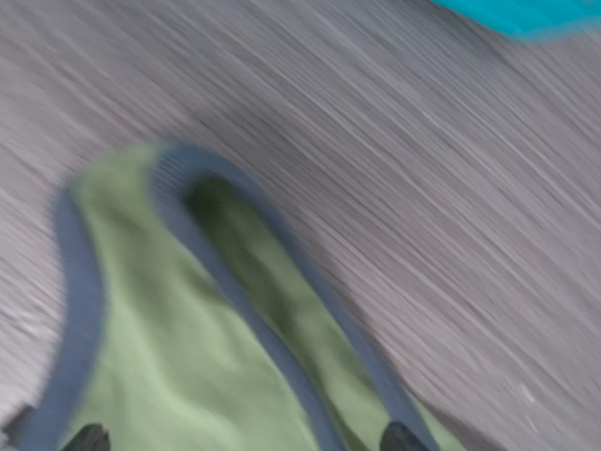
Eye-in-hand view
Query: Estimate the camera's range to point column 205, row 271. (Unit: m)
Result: That's 0.158 m.
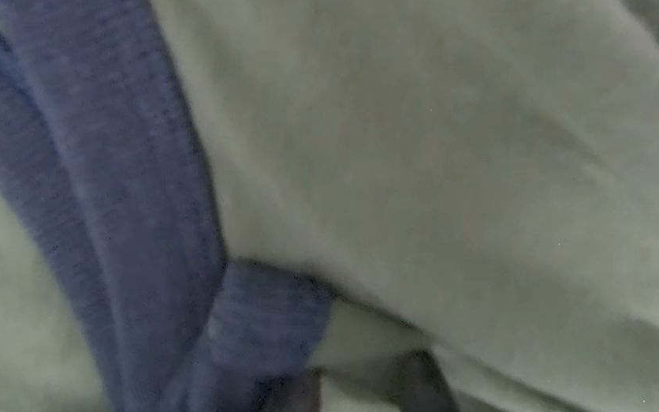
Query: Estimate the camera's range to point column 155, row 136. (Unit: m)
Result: That's 0.085 m.
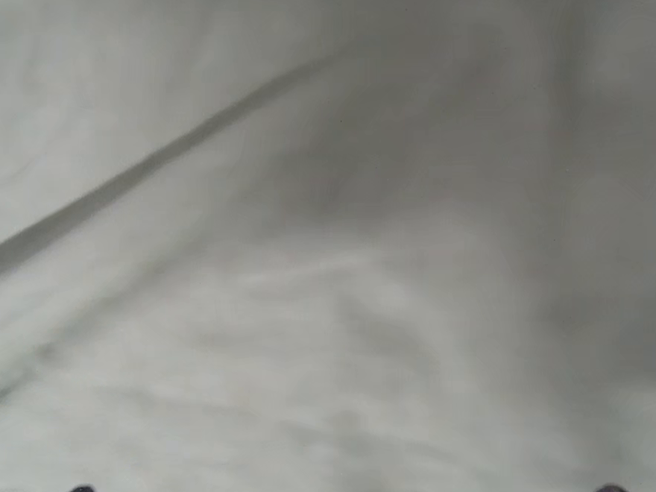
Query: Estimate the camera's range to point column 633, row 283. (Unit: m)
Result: That's 0.113 m.
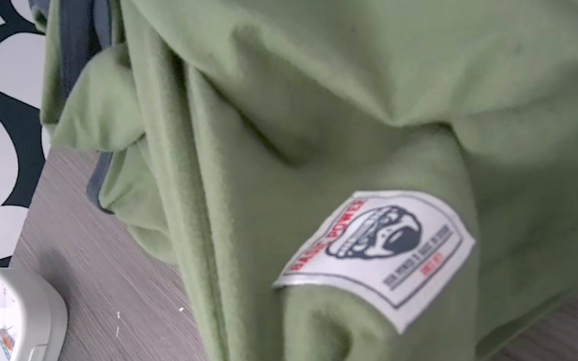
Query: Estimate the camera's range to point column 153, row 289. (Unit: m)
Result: That's 0.273 m.
